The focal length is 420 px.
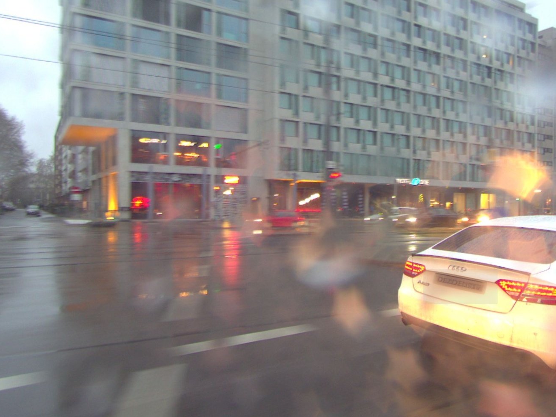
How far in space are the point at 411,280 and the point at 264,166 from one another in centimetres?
4191

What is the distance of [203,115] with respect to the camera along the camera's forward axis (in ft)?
137

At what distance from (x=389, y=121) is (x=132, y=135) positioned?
31197mm

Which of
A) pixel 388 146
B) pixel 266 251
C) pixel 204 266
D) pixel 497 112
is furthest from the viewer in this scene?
pixel 388 146

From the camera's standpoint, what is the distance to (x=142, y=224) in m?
34.5

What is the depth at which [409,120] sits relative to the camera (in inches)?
2143

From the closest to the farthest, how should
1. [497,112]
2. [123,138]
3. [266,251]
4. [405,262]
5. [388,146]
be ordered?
[405,262], [266,251], [497,112], [123,138], [388,146]

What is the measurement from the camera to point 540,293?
3.19 meters

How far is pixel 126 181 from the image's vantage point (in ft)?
124

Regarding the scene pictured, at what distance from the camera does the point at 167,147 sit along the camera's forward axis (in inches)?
1578

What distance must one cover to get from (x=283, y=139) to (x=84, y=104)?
20.1 metres

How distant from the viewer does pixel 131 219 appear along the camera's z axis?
3430 cm

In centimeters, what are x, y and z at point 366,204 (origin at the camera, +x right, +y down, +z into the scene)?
(1114, -55, 5322)

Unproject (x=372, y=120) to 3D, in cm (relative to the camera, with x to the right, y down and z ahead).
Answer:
(1148, -1041, 5172)

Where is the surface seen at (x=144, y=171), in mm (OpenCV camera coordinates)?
(-12647, -3333, 39014)

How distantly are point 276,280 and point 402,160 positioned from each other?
142ft

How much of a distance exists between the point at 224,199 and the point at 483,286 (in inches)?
1611

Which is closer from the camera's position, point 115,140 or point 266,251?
point 266,251

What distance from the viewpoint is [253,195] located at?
149ft

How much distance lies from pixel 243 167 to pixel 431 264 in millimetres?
41448

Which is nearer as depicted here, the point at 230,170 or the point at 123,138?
the point at 123,138

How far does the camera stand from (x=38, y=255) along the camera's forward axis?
31.2 metres
